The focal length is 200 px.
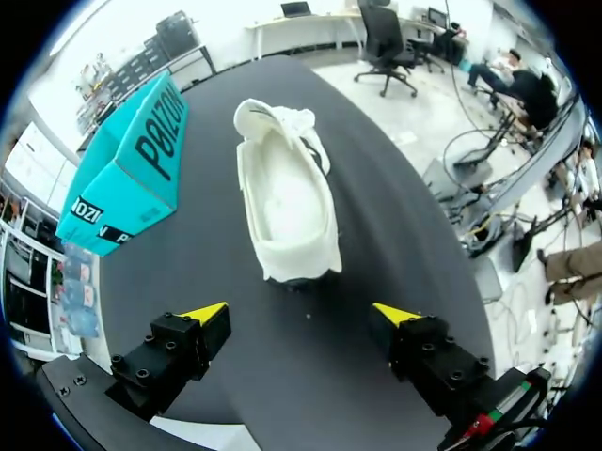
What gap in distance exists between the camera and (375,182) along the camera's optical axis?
0.272m

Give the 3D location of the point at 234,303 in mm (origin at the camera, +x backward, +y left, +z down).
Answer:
(-234, 86, 94)

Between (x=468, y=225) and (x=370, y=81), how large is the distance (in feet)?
5.932

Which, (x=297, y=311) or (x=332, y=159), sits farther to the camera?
(x=332, y=159)

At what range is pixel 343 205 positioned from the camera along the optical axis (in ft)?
0.868

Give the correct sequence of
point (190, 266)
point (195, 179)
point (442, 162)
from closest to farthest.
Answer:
1. point (190, 266)
2. point (195, 179)
3. point (442, 162)

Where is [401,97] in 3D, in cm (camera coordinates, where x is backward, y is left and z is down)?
(-147.5, -99.7, -133.8)

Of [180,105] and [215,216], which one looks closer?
[215,216]

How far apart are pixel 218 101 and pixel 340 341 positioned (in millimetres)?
603

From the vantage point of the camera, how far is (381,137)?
0.306m

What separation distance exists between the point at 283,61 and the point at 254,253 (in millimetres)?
655

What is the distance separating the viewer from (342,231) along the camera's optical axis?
25.1 centimetres

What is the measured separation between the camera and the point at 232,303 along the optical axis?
23.5 centimetres

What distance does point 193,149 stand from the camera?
0.358 m

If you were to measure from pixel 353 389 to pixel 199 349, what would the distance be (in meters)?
0.208

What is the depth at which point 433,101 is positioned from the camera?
4.719 ft

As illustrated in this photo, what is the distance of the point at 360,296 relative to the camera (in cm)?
22.0

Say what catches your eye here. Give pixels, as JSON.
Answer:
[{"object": "shoebox", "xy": [126, 165]}, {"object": "sneaker", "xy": [286, 200]}]
